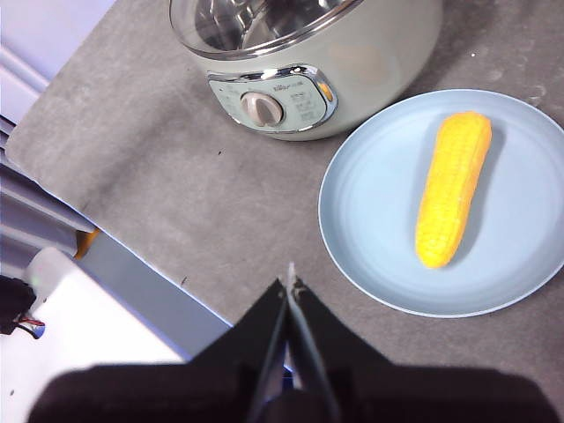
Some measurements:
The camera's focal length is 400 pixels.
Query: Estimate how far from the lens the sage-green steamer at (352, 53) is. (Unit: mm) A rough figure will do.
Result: ~317 mm
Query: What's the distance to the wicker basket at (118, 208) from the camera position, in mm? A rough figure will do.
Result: I can't see the wicker basket here.
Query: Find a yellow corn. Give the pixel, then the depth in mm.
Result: (454, 187), 299 mm
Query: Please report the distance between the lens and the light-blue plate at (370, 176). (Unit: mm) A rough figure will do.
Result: ~374 mm
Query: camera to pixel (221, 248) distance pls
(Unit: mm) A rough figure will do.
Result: ~415 mm
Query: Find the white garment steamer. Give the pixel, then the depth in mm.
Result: I'd need a view that shows the white garment steamer, and this one doesn't.
